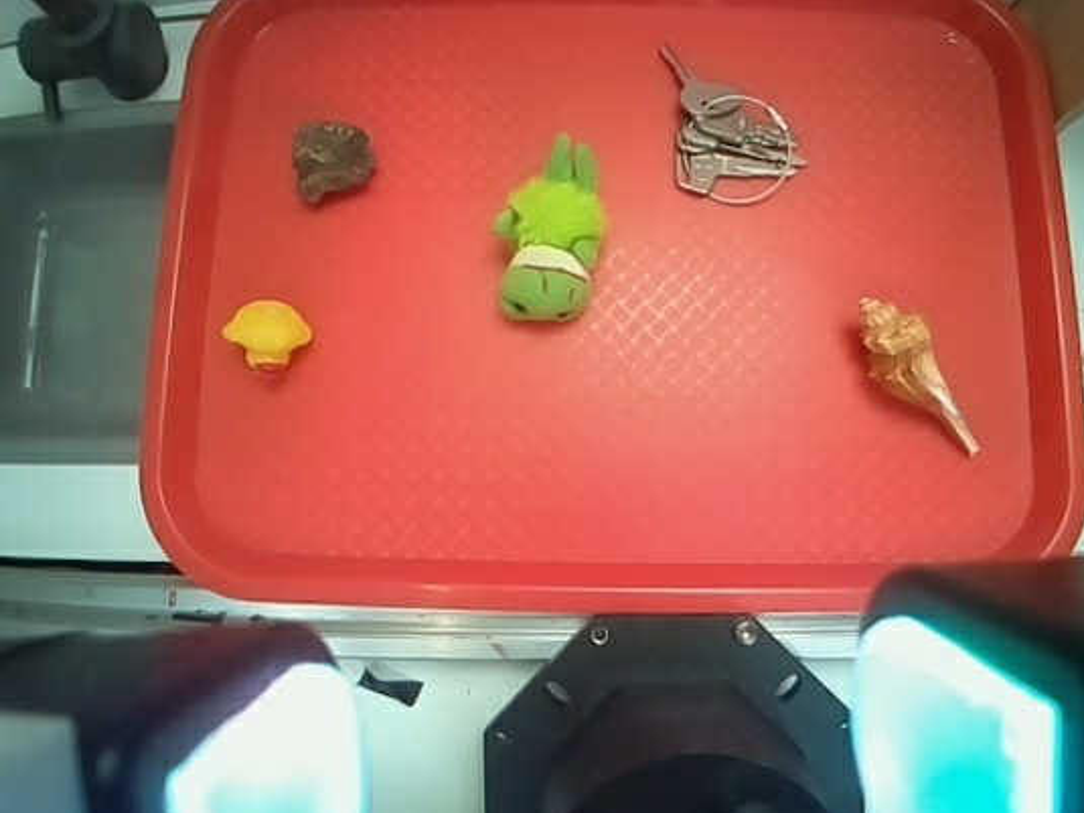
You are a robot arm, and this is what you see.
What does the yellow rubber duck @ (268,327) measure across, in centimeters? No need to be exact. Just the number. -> 3
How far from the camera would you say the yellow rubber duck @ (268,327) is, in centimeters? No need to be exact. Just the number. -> 27
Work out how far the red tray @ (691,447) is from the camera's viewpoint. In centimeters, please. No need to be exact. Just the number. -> 29
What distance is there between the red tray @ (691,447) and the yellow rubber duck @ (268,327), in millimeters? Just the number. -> 185
